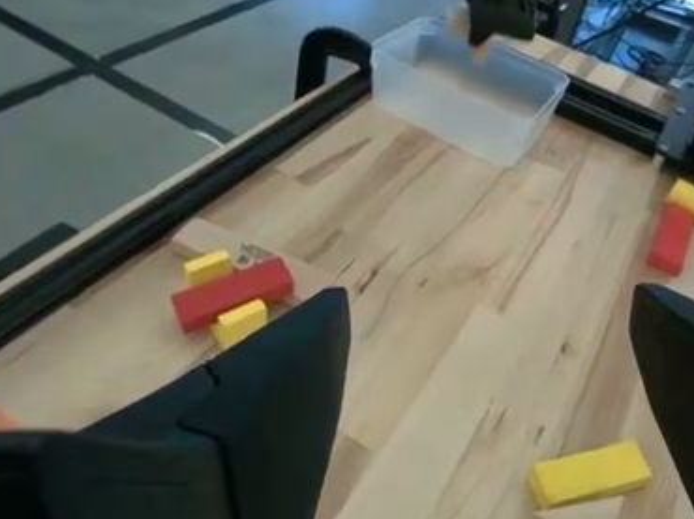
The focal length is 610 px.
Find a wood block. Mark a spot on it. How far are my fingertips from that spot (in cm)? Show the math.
Where the fingertips would meet: pixel (490, 315), depth: about 11.0 cm
Wood block: pixel (246, 313), depth: about 39.0 cm
Ahead = object depth - fingertip depth = 39.0 - 11.0 = 28.0 cm
Right of the fingertips: about -13.0 cm
Down from the fingertips: about 4.9 cm
Total distance = sqrt(ahead^2 + right^2 + down^2) = sqrt(28.0^2 + (-13.0)^2 + 4.9^2) = 31.3 cm
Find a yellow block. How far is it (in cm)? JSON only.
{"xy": [591, 474], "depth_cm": 37.0}
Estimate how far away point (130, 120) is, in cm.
190.9
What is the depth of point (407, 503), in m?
0.35
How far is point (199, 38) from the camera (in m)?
2.38
